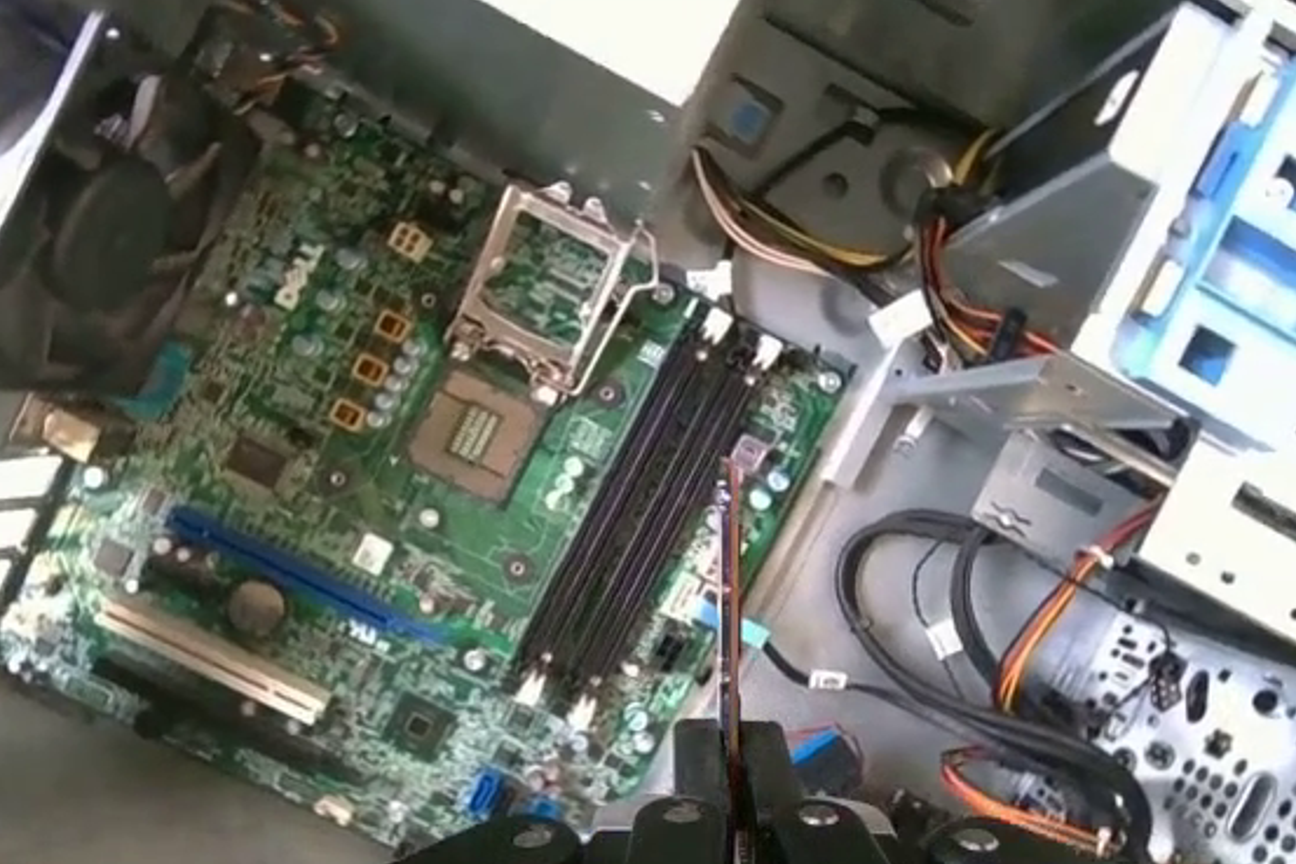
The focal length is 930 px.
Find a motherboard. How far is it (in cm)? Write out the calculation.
Location: (385, 567)
Endpoints: (281, 794), (575, 207)
Apparent size = √((575 - 281)² + (794 - 207)²) = 657 px
Actual size ≈ 24.6 cm
Depth = focal length · actual size / apparent size = 930 · 24.6 / 657 = 34.8 cm
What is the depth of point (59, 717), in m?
0.337
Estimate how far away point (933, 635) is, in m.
0.374
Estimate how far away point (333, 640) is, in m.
0.352
